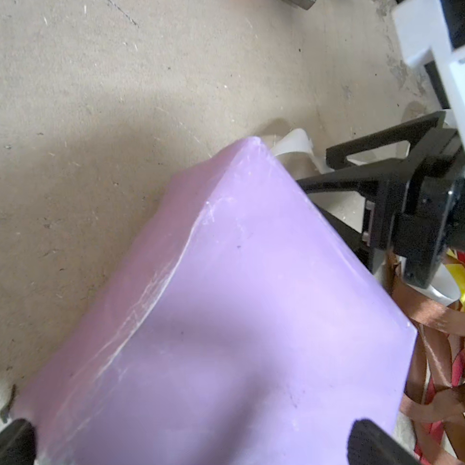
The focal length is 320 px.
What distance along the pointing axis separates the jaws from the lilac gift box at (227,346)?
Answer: 28 millimeters
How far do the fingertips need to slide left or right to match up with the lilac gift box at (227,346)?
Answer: right by 11 millimeters
